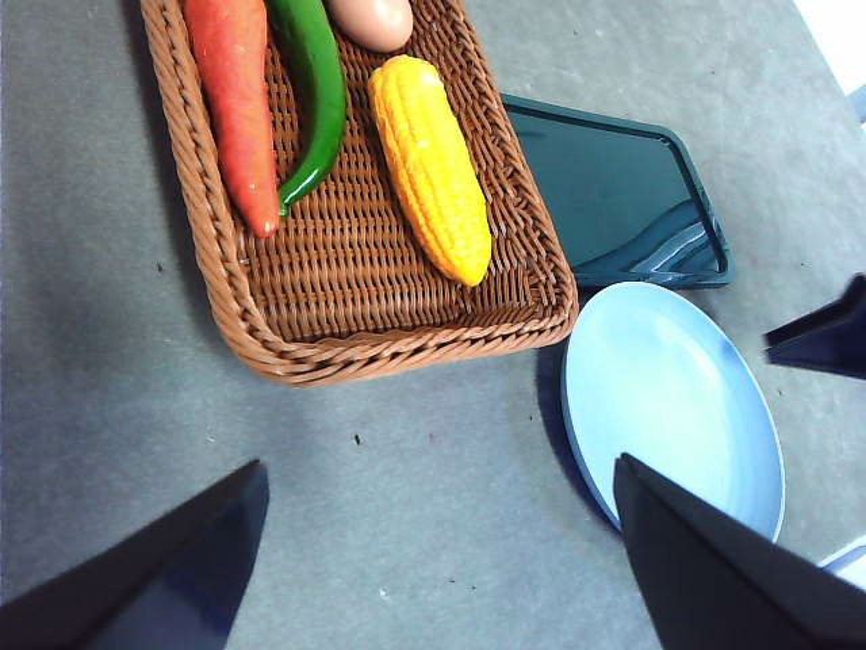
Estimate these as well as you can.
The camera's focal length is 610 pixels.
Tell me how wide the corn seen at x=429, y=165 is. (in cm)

4.6 cm

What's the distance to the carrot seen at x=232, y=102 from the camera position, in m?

0.302 m

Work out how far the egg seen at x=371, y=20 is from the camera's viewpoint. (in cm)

38.3 cm

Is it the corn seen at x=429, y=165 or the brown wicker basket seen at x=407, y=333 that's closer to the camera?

the brown wicker basket

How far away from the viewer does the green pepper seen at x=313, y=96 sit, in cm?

34.2 cm

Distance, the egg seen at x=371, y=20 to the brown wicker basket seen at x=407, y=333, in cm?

21.4 cm

